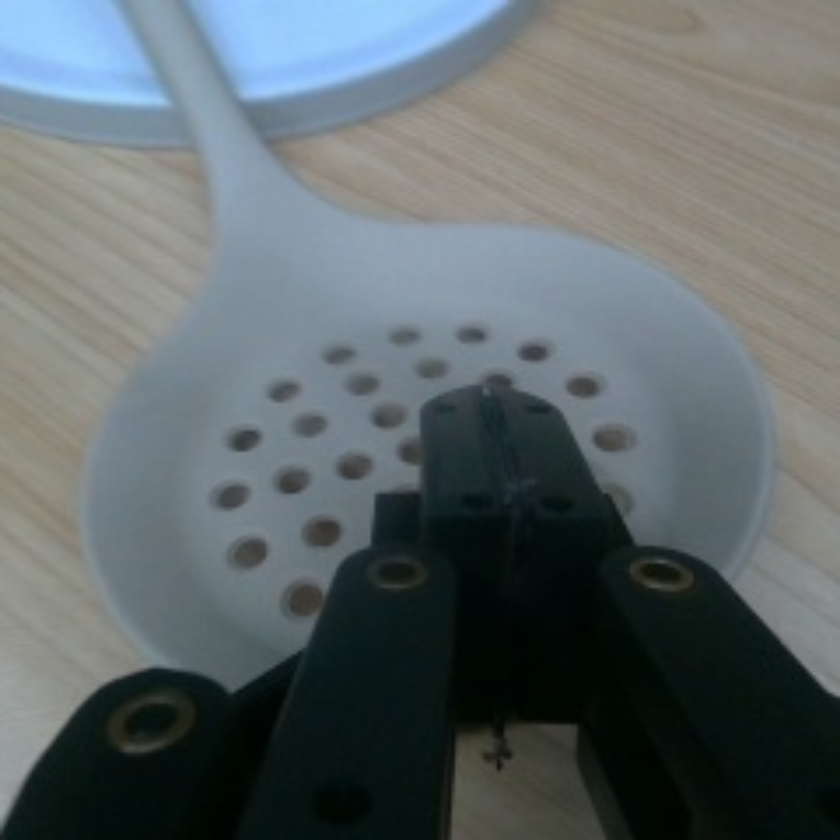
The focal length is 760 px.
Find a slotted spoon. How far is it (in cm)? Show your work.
Pixel: (362, 313)
Edges: (166, 339), (762, 389)
Size in pixels = sqrt((762 - 166)**2 + (389 - 339)**2) = 598 px
Real size ~ 11.8 cm
Distance from the camera = focal length * real size / size in pixels = 760 * 11.8 / 598 = 15.0 cm
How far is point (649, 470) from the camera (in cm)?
13.2
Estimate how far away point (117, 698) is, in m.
0.060
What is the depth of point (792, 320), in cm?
16.2
